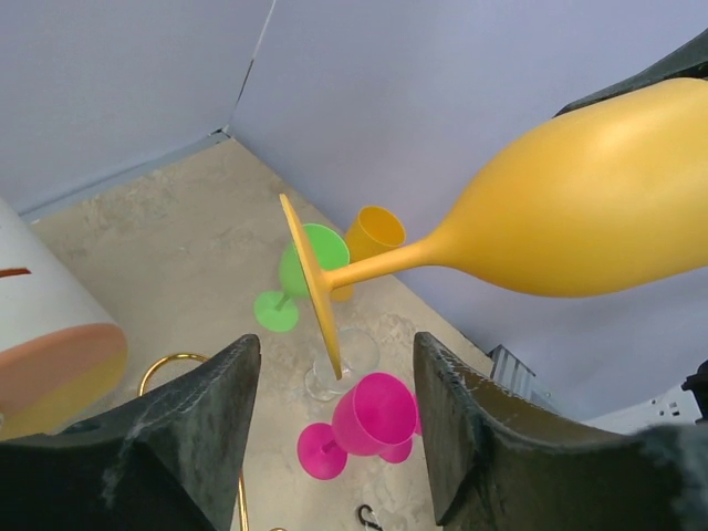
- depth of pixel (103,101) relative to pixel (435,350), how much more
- It's 453 mm deeper.
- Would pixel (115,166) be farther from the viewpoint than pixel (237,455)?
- yes
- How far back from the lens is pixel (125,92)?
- 596 mm from the camera.
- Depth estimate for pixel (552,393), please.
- Its depth is about 897 mm.
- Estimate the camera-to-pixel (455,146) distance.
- 726 mm, roughly.
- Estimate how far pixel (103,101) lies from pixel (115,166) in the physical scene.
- Approximately 134 mm.
